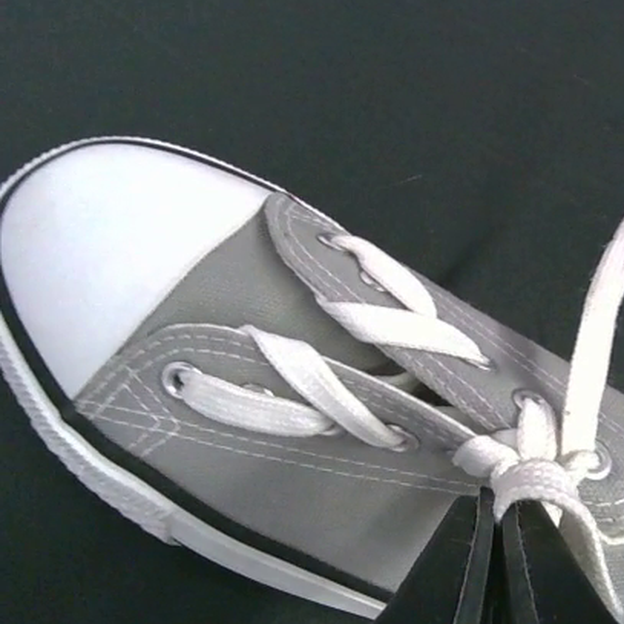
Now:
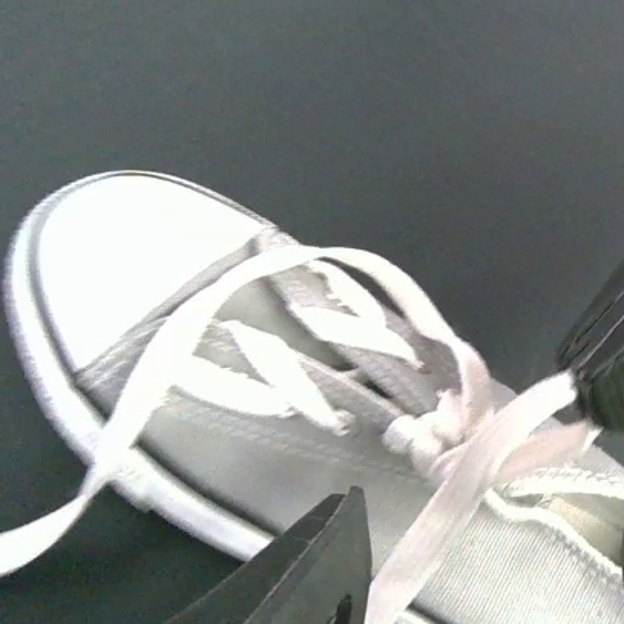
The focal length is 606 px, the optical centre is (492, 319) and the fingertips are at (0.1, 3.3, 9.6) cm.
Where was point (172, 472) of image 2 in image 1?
[197, 511]
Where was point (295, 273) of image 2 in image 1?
[318, 254]
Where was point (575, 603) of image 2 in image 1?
out of view
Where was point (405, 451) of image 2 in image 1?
[485, 473]
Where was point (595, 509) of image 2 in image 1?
out of view
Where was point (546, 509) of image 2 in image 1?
out of view
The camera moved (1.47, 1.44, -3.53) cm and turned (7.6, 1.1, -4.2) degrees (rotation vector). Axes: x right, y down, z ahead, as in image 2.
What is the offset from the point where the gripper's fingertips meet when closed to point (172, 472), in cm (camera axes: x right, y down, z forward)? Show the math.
In image 1: (197, 511)
Lens distortion: small
With the camera's turn undone = (197, 511) rotated by (-7.6, -1.1, 4.2) degrees = (150, 582)
Parallax in y = 582 − 472 = 110 px
Pixels from centre = 582 − 319 = 263 px
Depth = (focal length × move down − pixels from centre × move ahead) / parallax = (606 × 1.44 − 263 × (-3.53)) / 110 = (872.64 − (-928.39)) / 110 = 1801.03 / 110 = 16.4 cm
Right of the camera ≈ -8.8 cm
Down from the camera ≈ 4.2 cm
Offset = (right, down, depth) − fingertips = (-8.8, 4.2, 16.4) − (0.1, 3.3, 9.6) = (-8.9, 0.9, 6.8) cm
Between the fingers? no
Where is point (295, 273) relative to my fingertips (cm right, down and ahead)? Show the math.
In image 1: (318, 254)
Lens distortion: small
With the camera's turn undone = (318, 254) rotated by (-7.6, -1.1, 4.2) degrees = (309, 321)
Parallax in y = 321 − 273 = 48 px
Pixels from centre = 321 − 319 = 2 px
Depth = (focal length × move down − pixels from centre × move ahead) / parallax = (606 × 1.44 − 2 × (-3.53)) / 48 = (872.64 − (-7.06)) / 48 = 879.7 / 48 = 18.3 cm
Right of the camera = (x − centre x) × depth / focal length = (295 − 492) × 18.3 / 606 = -5.9 cm
Down from the camera = (y − centre y) × depth / focal length = (273 − 319) × 18.3 / 606 = -1.4 cm
Offset = (right, down, depth) − fingertips = (-5.9, -1.4, 18.3) − (0.1, 3.3, 9.6) = (-6.0, -4.7, 8.7) cm
Between the fingers? no
